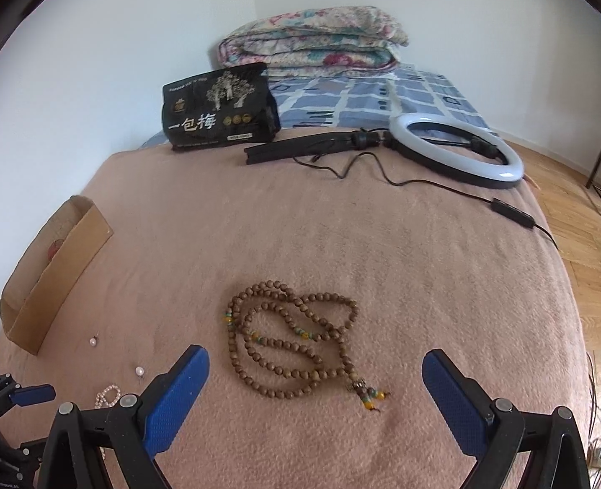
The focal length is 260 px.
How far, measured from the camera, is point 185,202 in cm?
34.7

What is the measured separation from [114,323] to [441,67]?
1.613 m

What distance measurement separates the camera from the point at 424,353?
166 millimetres

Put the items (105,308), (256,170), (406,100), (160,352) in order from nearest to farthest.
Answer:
(160,352)
(105,308)
(256,170)
(406,100)

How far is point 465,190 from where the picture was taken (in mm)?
292

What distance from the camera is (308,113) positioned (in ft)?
1.848

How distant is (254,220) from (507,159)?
0.434 meters

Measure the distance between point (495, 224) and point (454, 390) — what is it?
0.866 feet

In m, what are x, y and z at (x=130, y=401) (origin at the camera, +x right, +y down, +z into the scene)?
(-0.059, 0.050, 0.060)

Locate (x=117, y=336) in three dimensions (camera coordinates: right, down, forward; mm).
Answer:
(-197, 91, 210)

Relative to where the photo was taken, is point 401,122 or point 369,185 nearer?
point 369,185

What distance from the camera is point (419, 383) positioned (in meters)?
0.151

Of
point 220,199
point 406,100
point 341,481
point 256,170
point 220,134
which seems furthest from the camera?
point 406,100

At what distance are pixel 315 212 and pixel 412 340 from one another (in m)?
0.172

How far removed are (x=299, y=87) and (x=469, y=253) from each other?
0.779m

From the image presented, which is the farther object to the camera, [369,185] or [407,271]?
[369,185]

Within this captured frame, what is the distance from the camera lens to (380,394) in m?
0.151

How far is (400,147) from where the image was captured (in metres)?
0.360

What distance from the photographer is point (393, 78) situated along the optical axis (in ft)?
2.727

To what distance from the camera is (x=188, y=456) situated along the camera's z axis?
13.1 cm

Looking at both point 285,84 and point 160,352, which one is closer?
point 160,352

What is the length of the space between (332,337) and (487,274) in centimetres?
16.6

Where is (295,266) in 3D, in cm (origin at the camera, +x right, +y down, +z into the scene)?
(-0.4, 2.0, 24.0)
